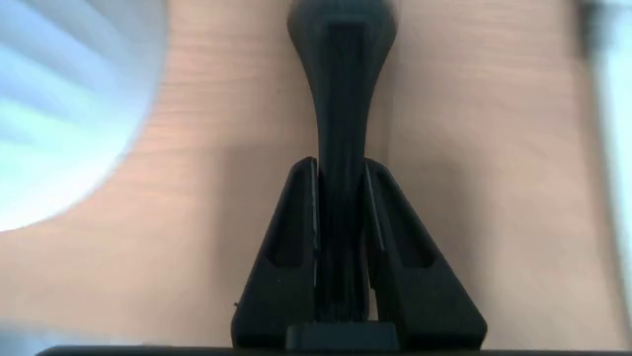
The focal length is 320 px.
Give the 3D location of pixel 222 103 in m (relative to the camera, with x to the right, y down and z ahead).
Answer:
(-0.040, -0.032, 0.140)

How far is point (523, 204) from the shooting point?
12.2 cm

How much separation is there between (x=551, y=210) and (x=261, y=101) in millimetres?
122

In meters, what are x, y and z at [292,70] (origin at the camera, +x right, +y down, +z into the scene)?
(-0.009, -0.046, 0.140)

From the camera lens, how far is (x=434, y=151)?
0.424 ft

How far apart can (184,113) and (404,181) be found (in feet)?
0.320

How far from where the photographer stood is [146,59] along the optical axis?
14.0 cm

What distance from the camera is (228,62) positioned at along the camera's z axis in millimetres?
142

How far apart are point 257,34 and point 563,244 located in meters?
0.148

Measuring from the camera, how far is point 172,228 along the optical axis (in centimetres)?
13.3

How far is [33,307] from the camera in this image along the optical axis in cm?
13.3

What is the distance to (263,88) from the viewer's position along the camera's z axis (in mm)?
140

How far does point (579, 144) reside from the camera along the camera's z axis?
0.123 m

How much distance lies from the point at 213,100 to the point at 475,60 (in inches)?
4.45
